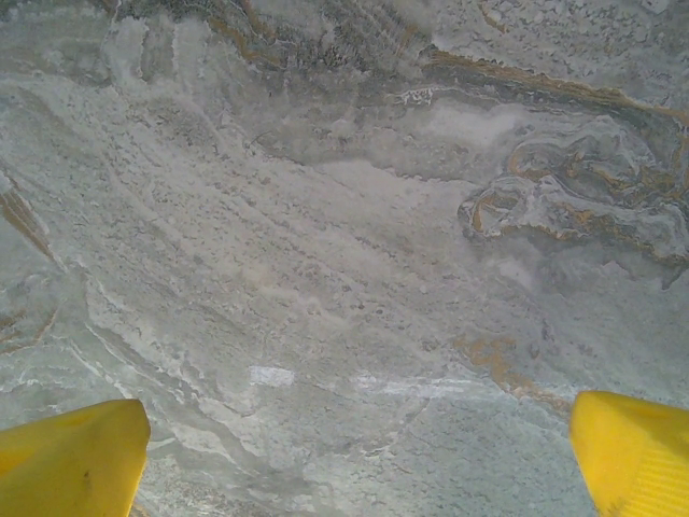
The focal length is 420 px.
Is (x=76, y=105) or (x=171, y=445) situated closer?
(x=76, y=105)

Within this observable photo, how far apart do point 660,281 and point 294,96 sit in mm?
175

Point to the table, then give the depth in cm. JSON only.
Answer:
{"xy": [323, 269], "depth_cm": 17.7}

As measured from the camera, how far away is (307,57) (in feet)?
0.520

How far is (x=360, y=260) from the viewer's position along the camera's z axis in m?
0.177

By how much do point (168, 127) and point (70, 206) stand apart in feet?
0.169

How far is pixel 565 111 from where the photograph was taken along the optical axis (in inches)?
6.54

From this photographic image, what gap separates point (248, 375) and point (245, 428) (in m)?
0.027

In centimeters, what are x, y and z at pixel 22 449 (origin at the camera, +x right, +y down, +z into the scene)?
(-5.6, 3.2, 7.1)

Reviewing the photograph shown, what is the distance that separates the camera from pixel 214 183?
0.551 ft

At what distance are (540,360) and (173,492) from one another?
183mm

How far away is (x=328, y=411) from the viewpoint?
0.192m

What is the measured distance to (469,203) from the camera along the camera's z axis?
0.173 meters

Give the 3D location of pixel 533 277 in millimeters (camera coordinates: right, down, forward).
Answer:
(79, 8, 181)

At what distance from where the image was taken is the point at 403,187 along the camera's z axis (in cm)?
17.1

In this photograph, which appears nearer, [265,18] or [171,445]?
[265,18]

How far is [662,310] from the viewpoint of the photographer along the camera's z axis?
187mm
